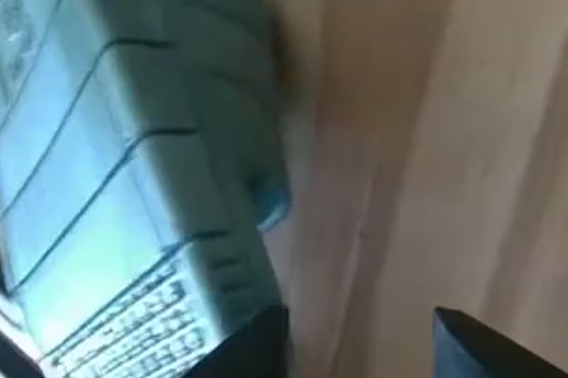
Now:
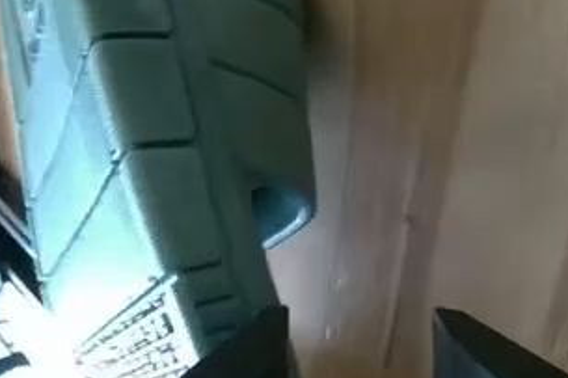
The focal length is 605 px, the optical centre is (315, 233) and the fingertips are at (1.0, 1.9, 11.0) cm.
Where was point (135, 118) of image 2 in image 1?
[149, 108]
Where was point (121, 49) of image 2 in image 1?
[135, 53]
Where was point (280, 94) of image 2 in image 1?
[260, 108]
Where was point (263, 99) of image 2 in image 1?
[248, 106]
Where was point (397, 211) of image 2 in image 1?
[351, 229]
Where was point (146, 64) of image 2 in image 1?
[155, 66]
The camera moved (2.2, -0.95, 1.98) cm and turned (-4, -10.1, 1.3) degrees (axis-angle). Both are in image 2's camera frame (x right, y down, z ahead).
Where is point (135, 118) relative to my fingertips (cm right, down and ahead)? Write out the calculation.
Same point in image 1: (149, 108)
Lens distortion: small
With the camera's turn undone = (149, 108) rotated by (4, 10.1, -1.3) degrees = (255, 71)
Parallax in x = 255 - 135 = 120 px
Pixels from centre = 255 - 315 = -60 px
Depth = (focal length × move right - pixels from centre × move ahead) / parallax = (605 × 2.2 - (-60) × 1.98) / 120 = (1331 - (-118.8)) / 120 = 1449.8 / 120 = 12.1 cm
Right of the camera = (x - centre x) × depth / focal length = (135 - 315) × 12.1 / 605 = -3.6 cm
Down from the camera = (y - centre y) × depth / focal length = (118 - 233) × 12.1 / 605 = -2.3 cm
Offset = (right, down, depth) - fingertips = (-3.6, -2.3, 12.1) - (1.0, 1.9, 11.0) = (-4.6, -4.2, 1.1) cm
Between the fingers? no
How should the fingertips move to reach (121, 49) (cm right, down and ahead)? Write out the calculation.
Same point in image 1: (135, 53)
Lens distortion: small
With the camera's turn undone = (135, 53) rotated by (4, 10.1, -1.3) degrees = (239, 16)
Parallax in x = 239 - 121 = 118 px
Pixels from centre = 239 - 315 = -76 px
Depth = (focal length × move right - pixels from centre × move ahead) / parallax = (605 × 2.2 - (-76) × 1.98) / 118 = (1331 - (-150.48)) / 118 = 1481.48 / 118 = 12.6 cm
Right of the camera = (x - centre x) × depth / focal length = (121 - 315) × 12.6 / 605 = -4.0 cm
Down from the camera = (y - centre y) × depth / focal length = (49 - 233) × 12.6 / 605 = -3.8 cm
Offset = (right, down, depth) - fingertips = (-4.0, -3.8, 12.6) - (1.0, 1.9, 11.0) = (-5.0, -5.7, 1.6) cm
Between the fingers? no
